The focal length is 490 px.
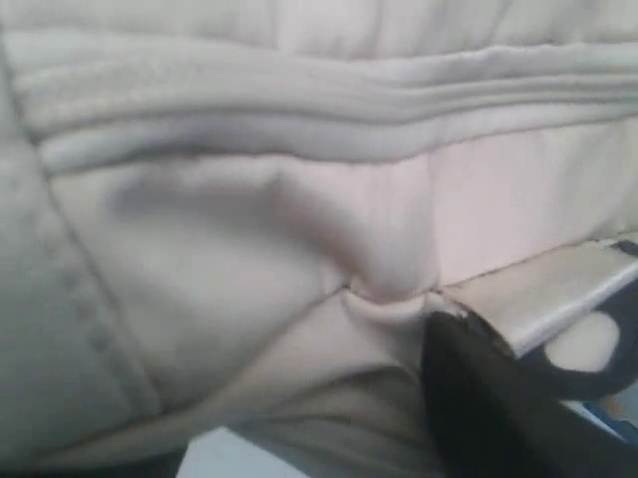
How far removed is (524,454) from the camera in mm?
69

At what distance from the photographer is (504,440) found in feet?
0.24

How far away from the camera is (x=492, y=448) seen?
7.9 cm

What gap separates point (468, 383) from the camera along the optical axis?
9.0cm

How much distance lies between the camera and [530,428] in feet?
0.24
